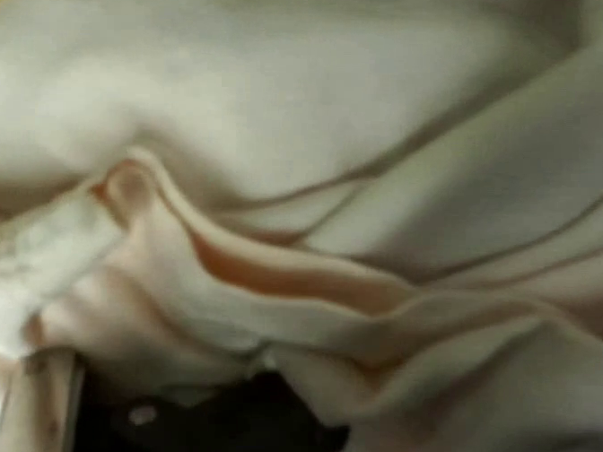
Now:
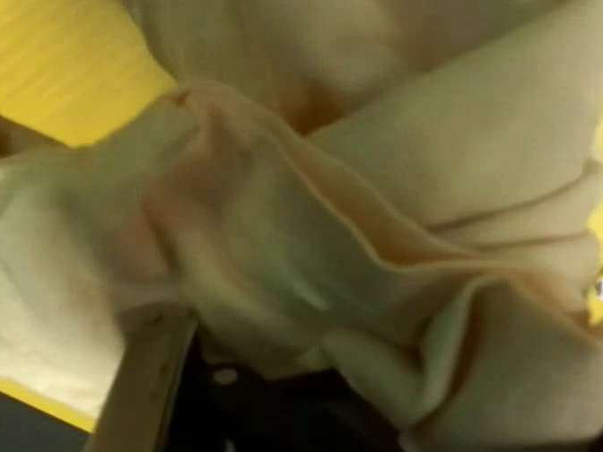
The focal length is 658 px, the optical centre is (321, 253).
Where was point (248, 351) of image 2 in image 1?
moved
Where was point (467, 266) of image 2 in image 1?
moved
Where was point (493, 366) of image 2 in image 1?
on the gripper
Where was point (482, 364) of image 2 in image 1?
on the gripper
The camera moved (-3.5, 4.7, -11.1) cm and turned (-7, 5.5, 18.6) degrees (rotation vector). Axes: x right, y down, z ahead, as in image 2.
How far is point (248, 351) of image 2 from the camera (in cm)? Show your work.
Same point in image 1: it moved, so can't triangulate
Estimated depth ≈ 12.2 cm
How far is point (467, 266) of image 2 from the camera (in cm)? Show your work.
Same point in image 1: it moved, so can't triangulate
Estimated depth ≈ 11.2 cm
